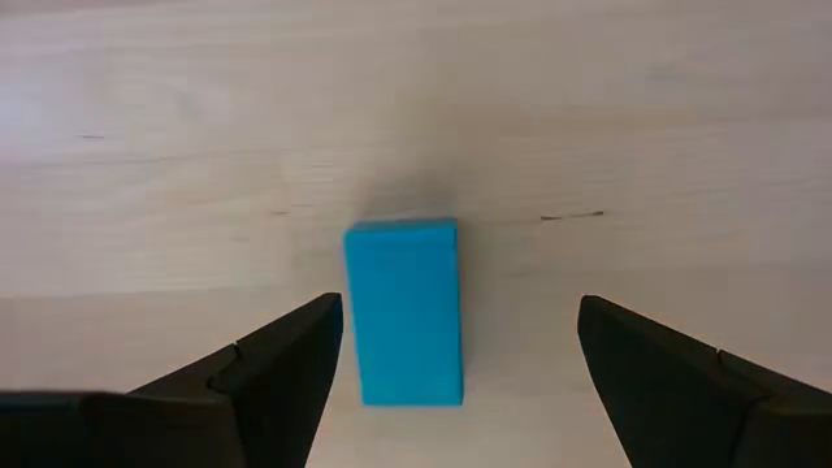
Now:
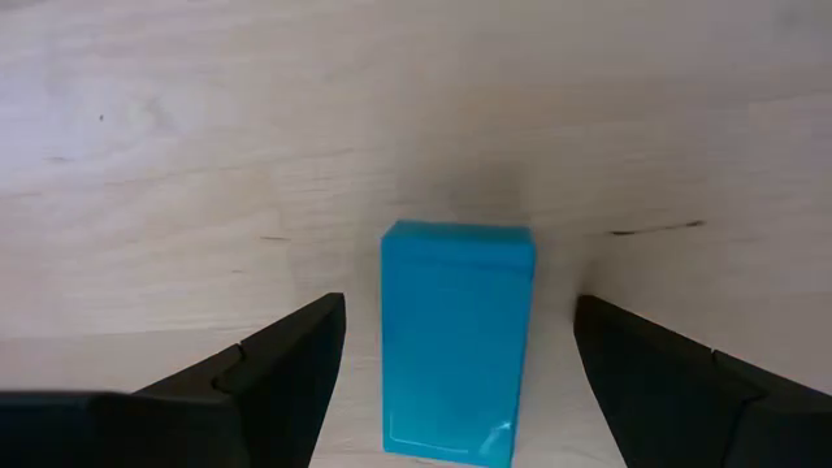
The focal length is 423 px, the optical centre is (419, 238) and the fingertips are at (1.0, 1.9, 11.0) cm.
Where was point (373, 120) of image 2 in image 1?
[362, 123]
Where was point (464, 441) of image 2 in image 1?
[423, 393]
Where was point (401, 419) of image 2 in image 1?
[373, 380]
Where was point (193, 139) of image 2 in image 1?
[213, 128]
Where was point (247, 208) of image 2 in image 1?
[255, 187]
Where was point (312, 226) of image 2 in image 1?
[309, 204]
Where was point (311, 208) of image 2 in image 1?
[309, 189]
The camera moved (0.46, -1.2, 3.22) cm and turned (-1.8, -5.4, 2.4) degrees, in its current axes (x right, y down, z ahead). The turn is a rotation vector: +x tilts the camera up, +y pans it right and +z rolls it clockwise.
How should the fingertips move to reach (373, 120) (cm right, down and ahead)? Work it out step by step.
In image 1: (362, 123)
Lens distortion: small
Without the rotation = (362, 123) rotated by (1.8, 5.4, -2.4) degrees = (397, 111)
Parallax in x = 397 - 373 = 24 px
Pixels from centre = 397 - 419 = -22 px
Depth = (focal length · move right - pixels from centre · move ahead) / parallax = (423 · 0.46 - (-22) · 3.22) / 24 = (194.58 - (-70.84)) / 24 = 265.42 / 24 = 11.1 cm
Right of the camera = (x - centre x) · depth / focal length = (373 - 419) · 11.1 / 423 = -1.2 cm
Down from the camera = (y - centre y) · depth / focal length = (120 - 238) · 11.1 / 423 = -3.1 cm
Offset = (right, down, depth) - fingertips = (-1.2, -3.1, 11.1) - (1.0, 1.9, 11.0) = (-2.2, -5.0, 0.1) cm
Is that point where the fingertips would close? no
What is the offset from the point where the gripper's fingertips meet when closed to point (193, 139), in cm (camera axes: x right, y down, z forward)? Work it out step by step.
In image 1: (213, 128)
Lens distortion: small
Without the rotation = (213, 128) rotated by (1.8, 5.4, -2.4) degrees = (254, 126)
Parallax in x = 254 - 193 = 61 px
Pixels from centre = 254 - 419 = -165 px
Depth = (focal length · move right - pixels from centre · move ahead) / parallax = (423 · 0.46 - (-165) · 3.22) / 61 = (194.58 - (-531.3)) / 61 = 725.88 / 61 = 11.9 cm
Right of the camera = (x - centre x) · depth / focal length = (193 - 419) · 11.9 / 423 = -6.4 cm
Down from the camera = (y - centre y) · depth / focal length = (139 - 238) · 11.9 / 423 = -2.8 cm
Offset = (right, down, depth) - fingertips = (-6.4, -2.8, 11.9) - (1.0, 1.9, 11.0) = (-7.4, -4.7, 0.9) cm
Is that point where the fingertips would close? no
